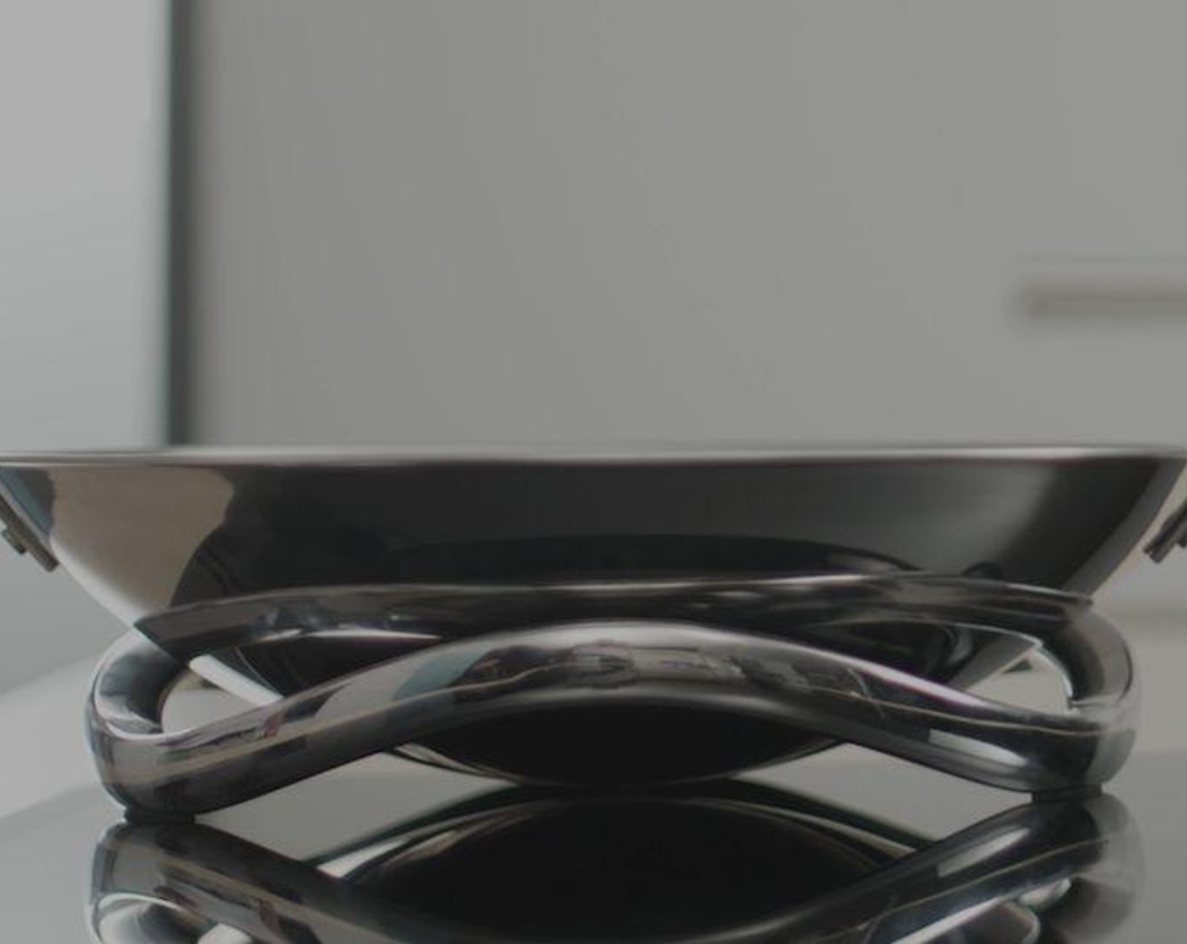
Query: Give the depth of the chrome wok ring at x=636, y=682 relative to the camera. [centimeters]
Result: 62.7
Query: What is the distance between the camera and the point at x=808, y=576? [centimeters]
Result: 65.8
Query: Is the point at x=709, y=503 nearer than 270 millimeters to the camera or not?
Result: nope
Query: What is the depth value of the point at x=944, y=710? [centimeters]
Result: 65.9
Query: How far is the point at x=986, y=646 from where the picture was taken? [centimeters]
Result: 71.7
